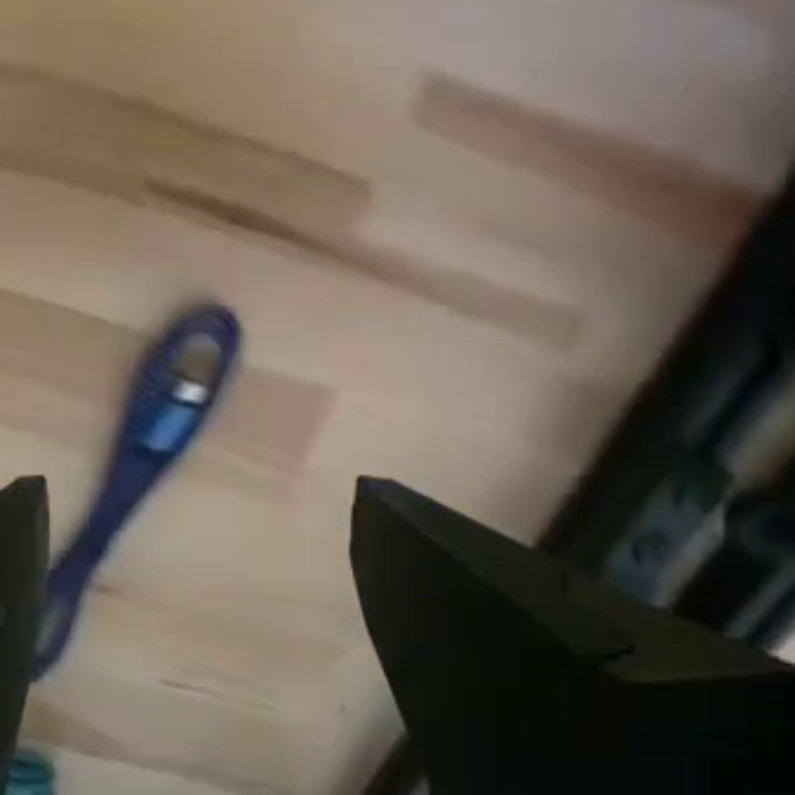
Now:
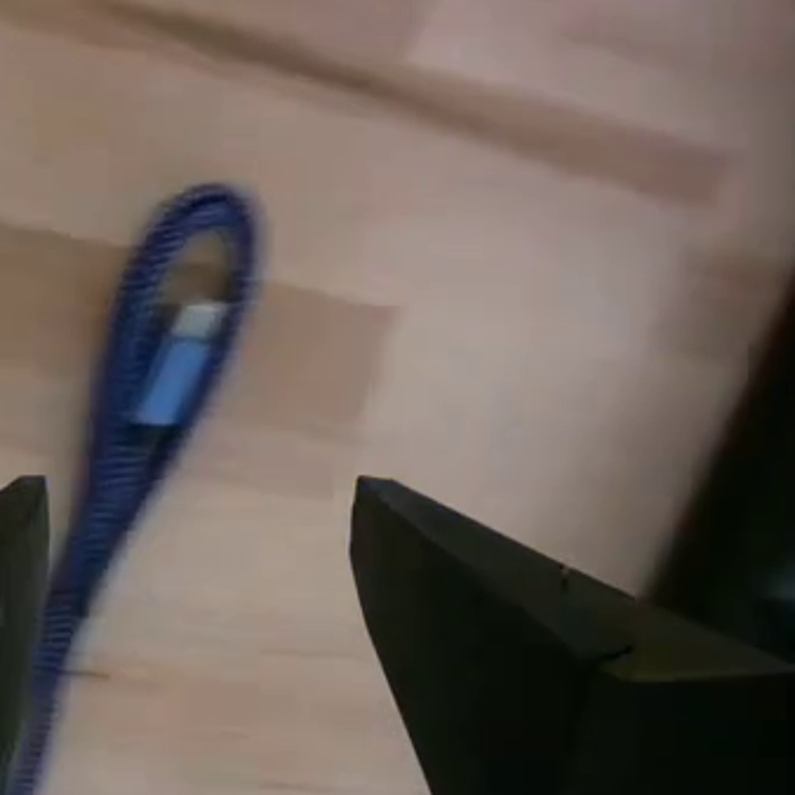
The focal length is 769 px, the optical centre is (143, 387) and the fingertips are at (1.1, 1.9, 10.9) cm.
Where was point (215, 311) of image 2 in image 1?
[207, 382]
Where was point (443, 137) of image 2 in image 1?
[377, 286]
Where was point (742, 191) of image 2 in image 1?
[594, 342]
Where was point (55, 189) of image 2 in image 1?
[109, 294]
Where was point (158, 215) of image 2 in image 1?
[175, 318]
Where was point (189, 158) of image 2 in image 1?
[201, 283]
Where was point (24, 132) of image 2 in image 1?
[94, 258]
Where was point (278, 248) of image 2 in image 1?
[254, 345]
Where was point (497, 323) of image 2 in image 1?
[407, 407]
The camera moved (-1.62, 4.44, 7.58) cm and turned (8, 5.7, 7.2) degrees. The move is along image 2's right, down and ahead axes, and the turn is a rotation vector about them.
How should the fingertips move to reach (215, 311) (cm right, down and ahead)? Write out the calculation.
Match in image 1: (207, 382)
Lens distortion: small
With the camera's turn undone = (207, 382) rotated by (-8, -5.7, -7.2) degrees = (136, 486)
Disparity in y = 486 - 311 = 175 px
Pixels from centre = 486 - 387 = 99 px
Depth = (focal length · move down - pixels from centre · move ahead) / disparity = (769 · 4.44 - 99 · 7.58) / 175 = (3414.36 - 750.42) / 175 = 2663.94 / 175 = 15.2 cm
Right of the camera = (x - centre x) · depth / focal length = (215 - 143) · 15.2 / 769 = 1.4 cm
Down from the camera = (y - centre y) · depth / focal length = (311 - 387) · 15.2 / 769 = -1.5 cm
From the fingertips = (right, down, depth) - fingertips = (1.4, -1.5, 15.2) - (1.1, 1.9, 10.9) = (0.3, -3.4, 4.3) cm
Between the fingers? no
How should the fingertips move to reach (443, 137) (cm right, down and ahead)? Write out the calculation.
Match in image 1: (377, 286)
Lens distortion: small
With the camera's turn undone = (377, 286) rotated by (-8, -5.7, -7.2) degrees = (286, 372)
Disparity in y = 372 - 137 = 235 px
Pixels from centre = 372 - 387 = -15 px
Depth = (focal length · move down - pixels from centre · move ahead) / disparity = (769 · 4.44 - (-15) · 7.58) / 235 = (3414.36 - (-113.7)) / 235 = 3528.06 / 235 = 15.0 cm
Right of the camera = (x - centre x) · depth / focal length = (443 - 143) · 15.0 / 769 = 5.9 cm
Down from the camera = (y - centre y) · depth / focal length = (137 - 387) · 15.0 / 769 = -4.9 cm
From the fingertips = (right, down, depth) - fingertips = (5.9, -4.9, 15.0) - (1.1, 1.9, 10.9) = (4.8, -6.8, 4.1) cm
Between the fingers? no
